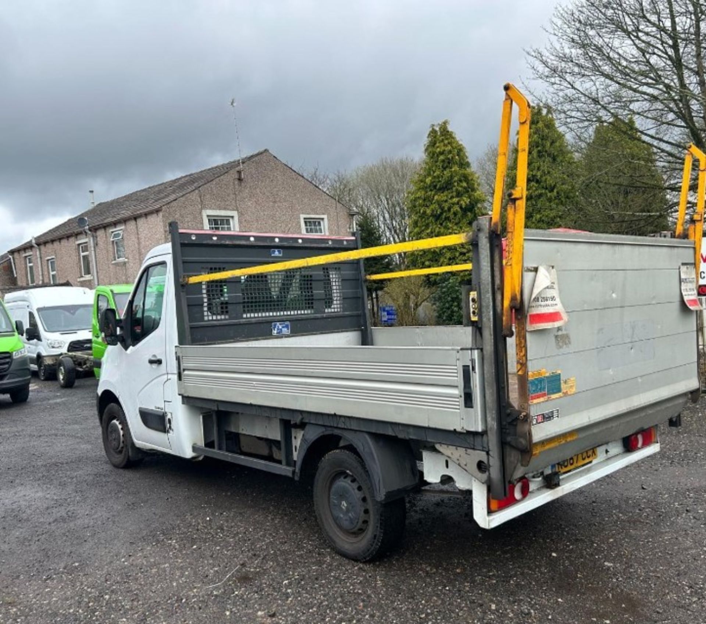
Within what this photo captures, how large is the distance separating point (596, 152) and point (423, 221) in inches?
430

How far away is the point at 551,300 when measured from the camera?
10.3 ft

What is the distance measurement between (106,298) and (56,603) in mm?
10820

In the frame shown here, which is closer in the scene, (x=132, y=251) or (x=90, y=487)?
(x=90, y=487)

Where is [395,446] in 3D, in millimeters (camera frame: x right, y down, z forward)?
(260, 813, 3750)

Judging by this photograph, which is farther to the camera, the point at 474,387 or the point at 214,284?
the point at 214,284

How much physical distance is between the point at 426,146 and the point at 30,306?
48.5 feet

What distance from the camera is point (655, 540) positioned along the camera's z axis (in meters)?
4.12

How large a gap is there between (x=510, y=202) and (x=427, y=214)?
20796 mm

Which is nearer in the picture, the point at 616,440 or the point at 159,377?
the point at 616,440

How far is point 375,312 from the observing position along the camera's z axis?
1120cm

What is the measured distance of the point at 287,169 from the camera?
25438 millimetres

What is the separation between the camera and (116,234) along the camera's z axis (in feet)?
80.8

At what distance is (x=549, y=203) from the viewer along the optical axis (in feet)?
70.3

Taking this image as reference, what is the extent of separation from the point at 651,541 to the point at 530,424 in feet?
5.93

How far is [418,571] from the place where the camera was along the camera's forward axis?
3855 millimetres

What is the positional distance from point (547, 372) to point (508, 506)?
2.64ft

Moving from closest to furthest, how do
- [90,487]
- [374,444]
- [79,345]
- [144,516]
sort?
[374,444] → [144,516] → [90,487] → [79,345]

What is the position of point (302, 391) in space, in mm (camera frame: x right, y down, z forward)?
(-332, 521, 4062)

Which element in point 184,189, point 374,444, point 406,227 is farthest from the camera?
point 406,227

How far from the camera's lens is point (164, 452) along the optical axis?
577cm

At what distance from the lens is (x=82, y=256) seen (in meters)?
27.4

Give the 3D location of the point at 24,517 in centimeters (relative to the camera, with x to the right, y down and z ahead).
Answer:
(-287, 180, 541)
